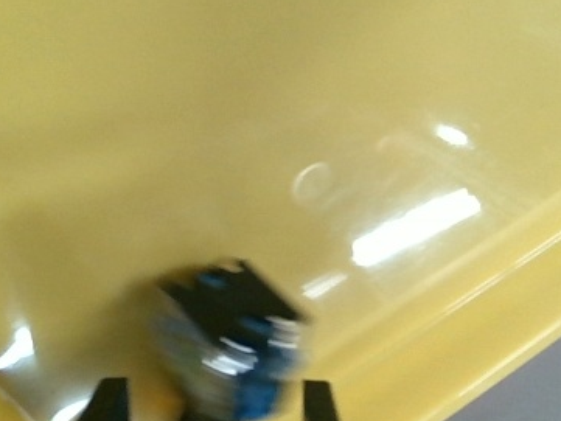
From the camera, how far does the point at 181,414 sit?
0.206m

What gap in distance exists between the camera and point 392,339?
26.8cm

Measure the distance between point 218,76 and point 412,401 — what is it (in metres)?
0.172

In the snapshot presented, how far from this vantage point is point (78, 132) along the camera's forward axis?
0.484 ft

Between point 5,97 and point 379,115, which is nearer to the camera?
point 5,97

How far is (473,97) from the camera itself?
21.4cm

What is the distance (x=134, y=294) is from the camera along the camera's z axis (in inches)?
7.18

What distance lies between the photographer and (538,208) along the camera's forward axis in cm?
27.4

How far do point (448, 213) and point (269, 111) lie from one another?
0.102 metres

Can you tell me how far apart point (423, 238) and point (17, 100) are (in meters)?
0.162

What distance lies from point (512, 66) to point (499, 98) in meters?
0.012

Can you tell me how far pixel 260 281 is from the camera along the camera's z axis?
0.589ft

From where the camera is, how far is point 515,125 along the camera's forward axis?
23.4cm

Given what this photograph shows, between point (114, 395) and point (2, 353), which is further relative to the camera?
point (2, 353)

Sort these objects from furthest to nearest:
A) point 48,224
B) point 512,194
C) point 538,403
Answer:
point 538,403, point 512,194, point 48,224

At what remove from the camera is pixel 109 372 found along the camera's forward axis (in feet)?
0.635

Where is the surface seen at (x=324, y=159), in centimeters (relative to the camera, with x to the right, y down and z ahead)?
(1.4, -1.7, 19.3)

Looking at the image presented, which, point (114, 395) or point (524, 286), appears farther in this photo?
point (524, 286)

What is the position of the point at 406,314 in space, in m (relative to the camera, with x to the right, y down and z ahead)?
(0.054, 0.045, 0.264)

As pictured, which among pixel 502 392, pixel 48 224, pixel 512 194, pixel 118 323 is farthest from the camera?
pixel 502 392

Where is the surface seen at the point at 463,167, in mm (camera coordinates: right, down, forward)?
(70, -17, 231)

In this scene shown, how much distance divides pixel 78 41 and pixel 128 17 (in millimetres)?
13

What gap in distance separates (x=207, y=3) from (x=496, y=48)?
0.110 metres
